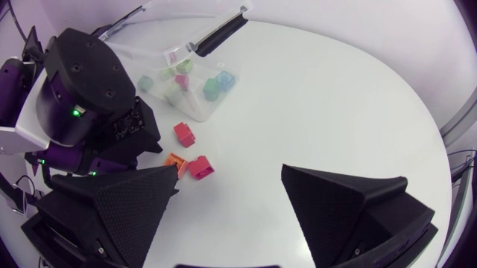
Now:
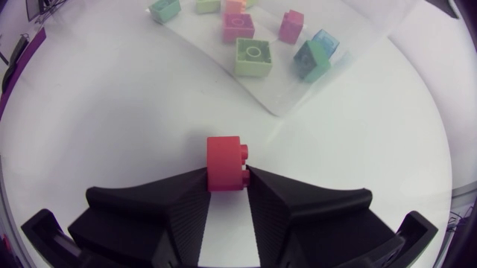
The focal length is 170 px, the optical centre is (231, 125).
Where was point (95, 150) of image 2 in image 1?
hidden
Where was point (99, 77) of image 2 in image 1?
hidden
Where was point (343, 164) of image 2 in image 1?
[242, 135]
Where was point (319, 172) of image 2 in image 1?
[226, 142]
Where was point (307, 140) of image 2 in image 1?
[218, 129]
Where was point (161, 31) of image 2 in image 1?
[146, 96]
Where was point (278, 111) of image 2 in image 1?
[202, 120]
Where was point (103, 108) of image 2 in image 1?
hidden
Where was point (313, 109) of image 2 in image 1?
[221, 113]
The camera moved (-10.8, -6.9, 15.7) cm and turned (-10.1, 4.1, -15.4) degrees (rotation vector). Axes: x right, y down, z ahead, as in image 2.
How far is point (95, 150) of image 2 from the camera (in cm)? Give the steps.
In image 1: hidden, so can't triangulate
Depth ≈ 12.3 cm
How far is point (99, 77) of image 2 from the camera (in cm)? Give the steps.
In image 1: hidden, so can't triangulate
Depth ≈ 15.2 cm
